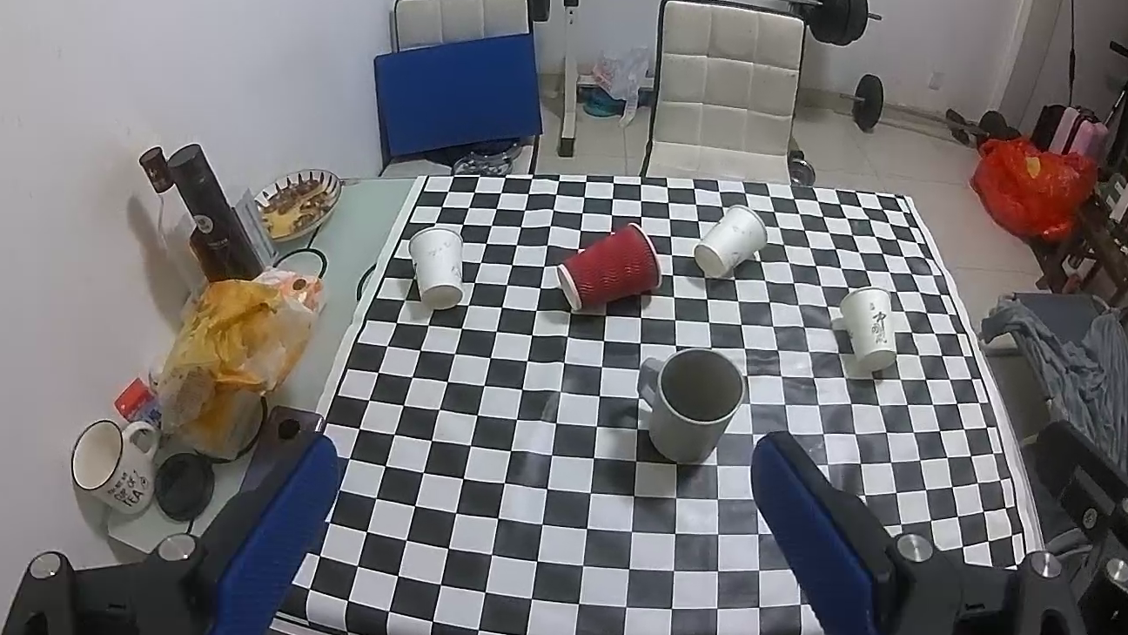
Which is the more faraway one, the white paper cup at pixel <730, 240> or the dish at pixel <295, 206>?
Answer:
dish
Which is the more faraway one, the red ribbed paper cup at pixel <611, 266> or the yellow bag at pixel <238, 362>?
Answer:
red ribbed paper cup
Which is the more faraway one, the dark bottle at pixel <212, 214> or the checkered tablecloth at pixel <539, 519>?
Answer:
dark bottle
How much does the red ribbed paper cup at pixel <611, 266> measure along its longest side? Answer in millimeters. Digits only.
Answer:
121
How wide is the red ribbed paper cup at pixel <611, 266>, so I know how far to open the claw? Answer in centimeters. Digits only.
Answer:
8
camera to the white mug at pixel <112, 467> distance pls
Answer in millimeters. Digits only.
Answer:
456
